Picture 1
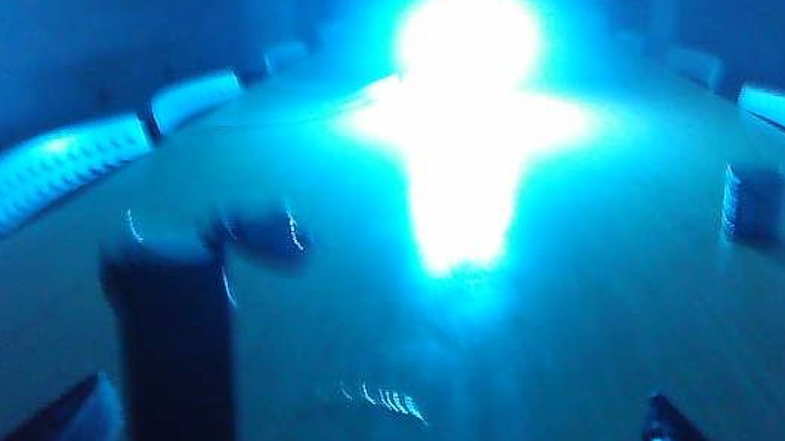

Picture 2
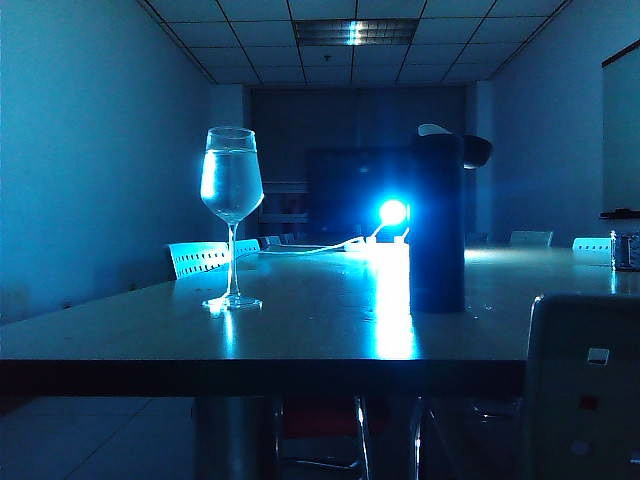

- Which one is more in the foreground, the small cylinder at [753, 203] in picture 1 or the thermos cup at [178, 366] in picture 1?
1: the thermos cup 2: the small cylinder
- 1
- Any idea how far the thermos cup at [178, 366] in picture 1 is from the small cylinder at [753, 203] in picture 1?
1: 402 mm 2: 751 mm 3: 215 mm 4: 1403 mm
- 2
